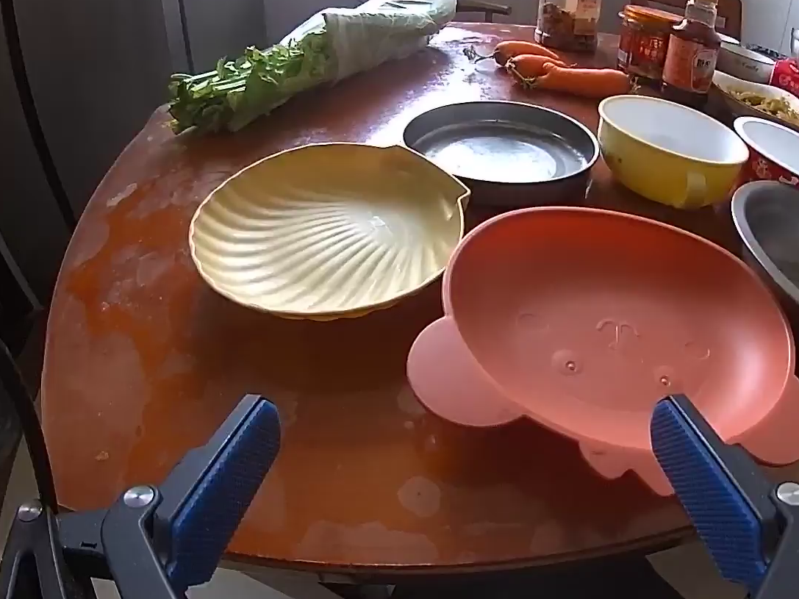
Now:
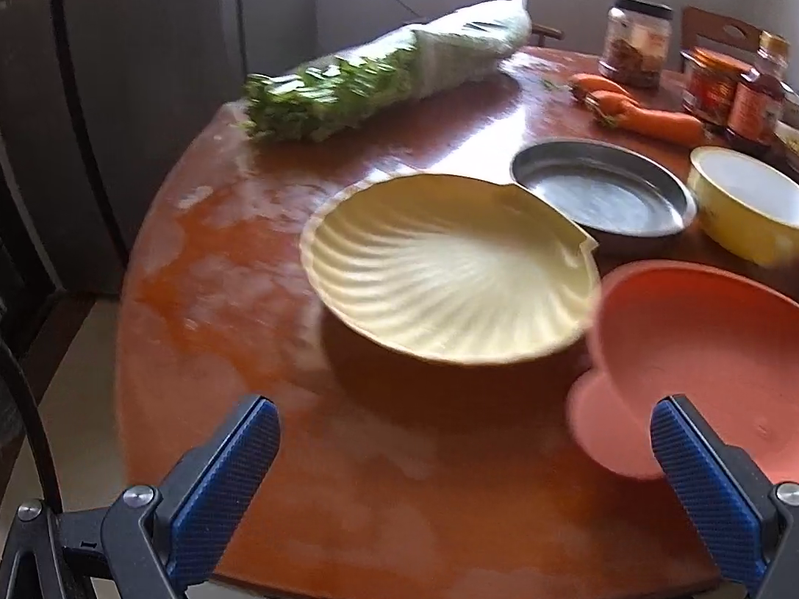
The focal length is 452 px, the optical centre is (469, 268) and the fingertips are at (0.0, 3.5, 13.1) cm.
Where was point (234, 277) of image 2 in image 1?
[145, 261]
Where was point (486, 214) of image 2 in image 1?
[373, 179]
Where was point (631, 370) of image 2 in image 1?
[500, 318]
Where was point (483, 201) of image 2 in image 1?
[371, 166]
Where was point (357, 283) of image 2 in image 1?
[239, 253]
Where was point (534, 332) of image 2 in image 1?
[399, 283]
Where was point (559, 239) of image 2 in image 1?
[441, 195]
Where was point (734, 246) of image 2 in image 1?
[645, 190]
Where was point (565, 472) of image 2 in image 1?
[429, 421]
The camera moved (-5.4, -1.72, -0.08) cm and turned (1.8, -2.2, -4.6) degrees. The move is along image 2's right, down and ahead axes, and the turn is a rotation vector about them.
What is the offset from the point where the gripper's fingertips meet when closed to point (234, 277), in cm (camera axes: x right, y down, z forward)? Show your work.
In image 1: (145, 261)
Lens distortion: too large to triangulate
Estimated depth ≈ 22.8 cm
Right of the camera ≈ -13.1 cm
Down from the camera ≈ 0.5 cm
From the fingertips = (right, down, depth) - fingertips = (-13.1, 0.5, 22.8) - (0.0, 3.5, 13.1) = (-13.1, -3.0, 9.7) cm
If I closed now, would that point be between the fingertips? no
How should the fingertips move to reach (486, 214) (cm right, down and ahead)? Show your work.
In image 1: (373, 179)
Lens distortion: small
Without the rotation = (373, 179) rotated by (-1.8, 2.2, 4.6) degrees = (398, 188)
Shift in x = 398 - 486 = -88 px
Pixels from centre = 398 - 469 = -71 px
Depth = (focal length × move right - pixels from centre × move ahead) / shift = (452 × (-5.4) - (-71) × (-0.08)) / (-88) = (-2440.8 - 5.68) / (-88) = -2446.48 / (-88) = 27.8 cm
Right of the camera = (x - centre x) × depth / focal length = (486 - 469) × 27.8 / 452 = 1.0 cm
Down from the camera = (y - centre y) × depth / focal length = (214 - 268) × 27.8 / 452 = -3.3 cm
From the fingertips = (right, down, depth) - fingertips = (1.0, -3.3, 27.8) - (0.0, 3.5, 13.1) = (1.0, -6.8, 14.7) cm
If I closed now, would that point be between the fingertips? no
